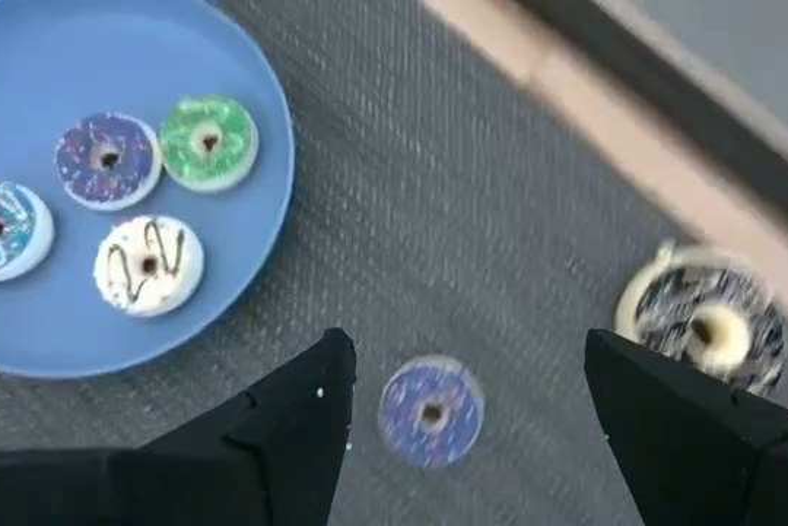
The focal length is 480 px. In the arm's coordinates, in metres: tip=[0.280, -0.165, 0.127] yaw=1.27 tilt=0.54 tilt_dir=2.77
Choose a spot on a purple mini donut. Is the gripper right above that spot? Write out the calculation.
Purple mini donut: pixel (431, 412)
Spot straight below the gripper: (437, 353)
Gap right in the picture: about -0.004 m
Gap up in the picture: about -0.027 m
Picture right, in the arm's axes = (cos(yaw), sin(yaw)) = (cos(1.27), sin(1.27)) = (0.296, 0.955)
Picture up, in the arm's axes = (-sin(yaw), cos(yaw)) = (-0.955, 0.296)
Move = gap right * picture right + gap up * picture up = -0.004 * (0.296, 0.955) + (-0.027) * (-0.955, 0.296) = (0.025, -0.012) m
Goal = tip + move = (0.280, -0.165) + (0.025, -0.012) = (0.305, -0.177) m
Distance to move = sqrt(0.025^2 + (-0.012)^2) = 0.028 m
Lined up (within 0.02 m)? 0.028 >= 0.02, so no
